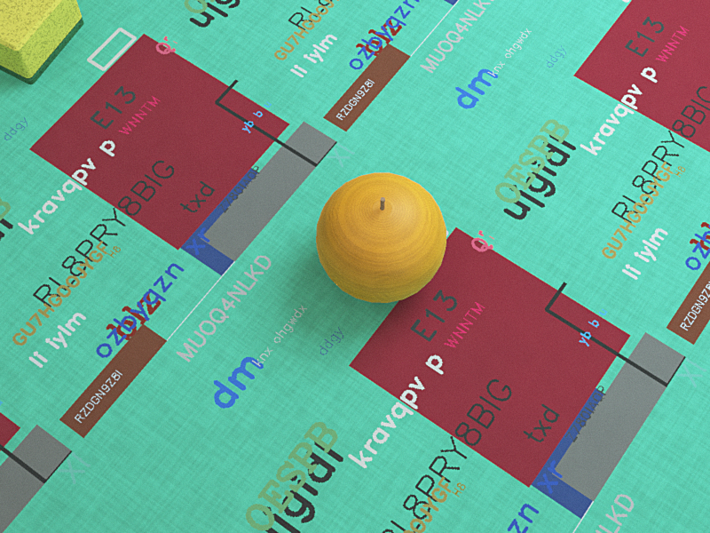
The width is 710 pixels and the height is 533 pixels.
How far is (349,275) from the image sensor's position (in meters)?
0.64

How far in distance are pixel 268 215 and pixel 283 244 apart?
0.073 ft

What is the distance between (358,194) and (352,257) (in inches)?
1.40

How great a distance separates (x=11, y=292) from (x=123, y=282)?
66 millimetres

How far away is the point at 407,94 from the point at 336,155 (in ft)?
0.21

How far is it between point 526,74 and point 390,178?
0.527 ft

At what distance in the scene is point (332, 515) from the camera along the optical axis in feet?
2.04

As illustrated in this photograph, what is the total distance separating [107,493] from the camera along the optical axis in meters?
0.63

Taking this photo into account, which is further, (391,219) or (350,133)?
(350,133)

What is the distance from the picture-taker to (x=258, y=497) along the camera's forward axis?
0.63 meters

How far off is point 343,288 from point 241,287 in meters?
0.07

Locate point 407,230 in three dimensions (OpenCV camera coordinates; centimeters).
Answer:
(2.9, -1.9, 62.6)

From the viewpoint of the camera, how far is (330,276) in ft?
2.14

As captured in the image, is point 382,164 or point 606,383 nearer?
point 606,383

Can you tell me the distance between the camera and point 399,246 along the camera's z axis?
0.62m

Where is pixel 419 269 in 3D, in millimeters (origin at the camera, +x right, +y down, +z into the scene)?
(35, 2, 634)

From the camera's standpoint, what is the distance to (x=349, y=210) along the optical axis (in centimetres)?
63.2

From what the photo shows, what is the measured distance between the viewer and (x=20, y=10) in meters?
0.72

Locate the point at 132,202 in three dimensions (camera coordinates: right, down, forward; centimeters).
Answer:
(-13.6, -3.9, 70.9)

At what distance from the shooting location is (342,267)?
0.64m
